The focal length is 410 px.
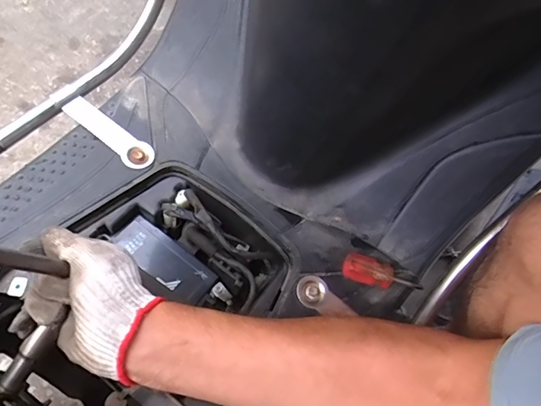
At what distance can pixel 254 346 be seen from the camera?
0.303 metres

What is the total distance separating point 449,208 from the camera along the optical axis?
439mm

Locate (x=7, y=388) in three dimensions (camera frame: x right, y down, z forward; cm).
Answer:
(-21.4, 15.1, 33.5)

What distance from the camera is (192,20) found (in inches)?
18.68

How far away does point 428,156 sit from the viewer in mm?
428

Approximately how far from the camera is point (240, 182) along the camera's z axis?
0.460m

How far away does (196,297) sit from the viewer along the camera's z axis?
426 mm

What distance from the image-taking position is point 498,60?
335 millimetres

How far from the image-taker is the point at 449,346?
0.303 metres

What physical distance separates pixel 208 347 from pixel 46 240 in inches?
6.47

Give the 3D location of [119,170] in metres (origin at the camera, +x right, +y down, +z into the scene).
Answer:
(-0.161, -0.035, 0.440)

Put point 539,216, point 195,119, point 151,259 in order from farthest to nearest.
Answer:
1. point 195,119
2. point 151,259
3. point 539,216

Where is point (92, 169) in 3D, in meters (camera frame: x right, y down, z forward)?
(-0.188, -0.036, 0.436)

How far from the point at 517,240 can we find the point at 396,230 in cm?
15.9

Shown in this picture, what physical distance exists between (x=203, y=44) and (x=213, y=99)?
0.204 ft

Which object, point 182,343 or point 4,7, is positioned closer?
point 182,343

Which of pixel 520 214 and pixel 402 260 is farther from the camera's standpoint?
pixel 402 260

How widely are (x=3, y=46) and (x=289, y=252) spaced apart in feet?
2.705

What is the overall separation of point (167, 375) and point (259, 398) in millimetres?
70

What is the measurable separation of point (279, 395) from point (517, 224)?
214 mm

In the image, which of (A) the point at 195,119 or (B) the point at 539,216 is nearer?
(B) the point at 539,216

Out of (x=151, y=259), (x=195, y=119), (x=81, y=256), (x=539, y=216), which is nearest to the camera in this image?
(x=539, y=216)

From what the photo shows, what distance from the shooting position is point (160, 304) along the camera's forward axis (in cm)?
31.2
